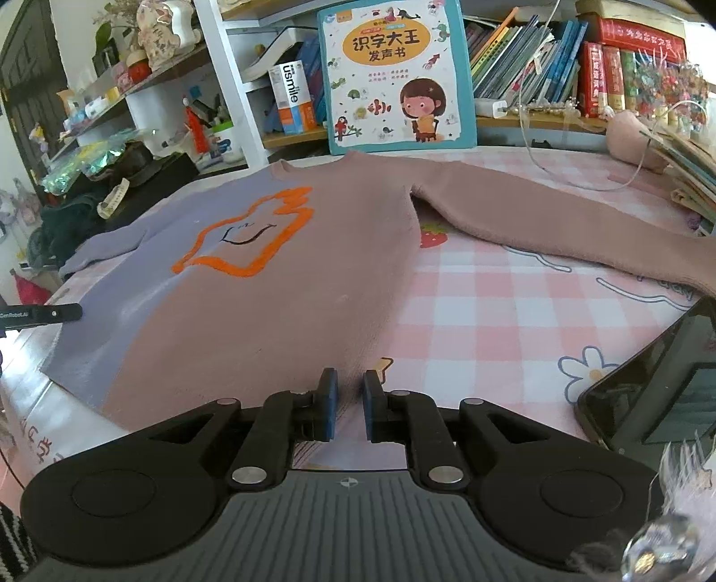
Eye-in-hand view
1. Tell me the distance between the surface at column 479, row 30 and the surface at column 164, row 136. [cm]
They're about 86.1cm apart.
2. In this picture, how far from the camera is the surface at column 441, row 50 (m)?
Roughly 0.392m from the viewpoint.
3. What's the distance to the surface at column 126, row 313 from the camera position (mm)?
271mm from the camera.
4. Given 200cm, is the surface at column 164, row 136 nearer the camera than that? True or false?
true
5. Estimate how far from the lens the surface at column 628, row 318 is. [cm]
Roughly 15.5cm from the viewpoint.
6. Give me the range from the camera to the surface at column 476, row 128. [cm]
Estimated at 42.6cm.
